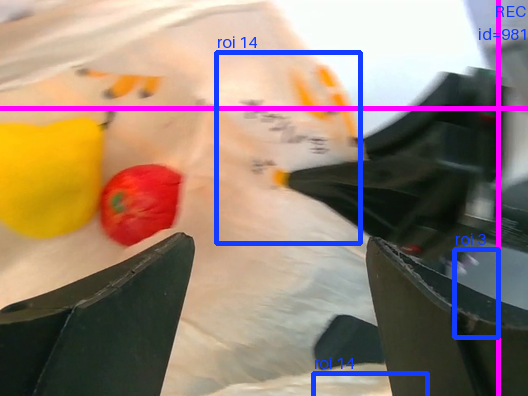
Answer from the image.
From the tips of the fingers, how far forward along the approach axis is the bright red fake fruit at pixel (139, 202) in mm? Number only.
63
